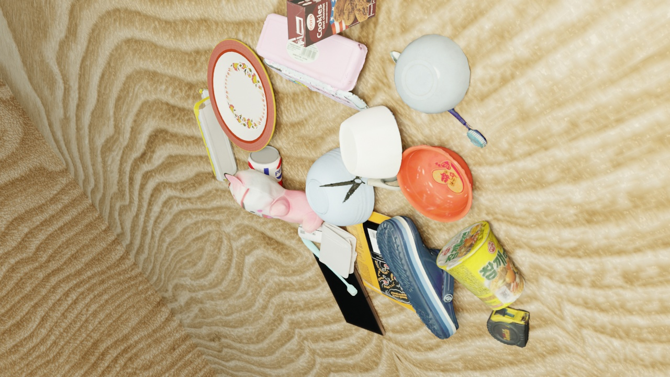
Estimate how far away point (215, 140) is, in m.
1.099
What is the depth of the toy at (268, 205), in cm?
97.5
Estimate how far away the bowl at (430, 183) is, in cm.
72.1
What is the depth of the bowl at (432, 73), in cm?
63.8
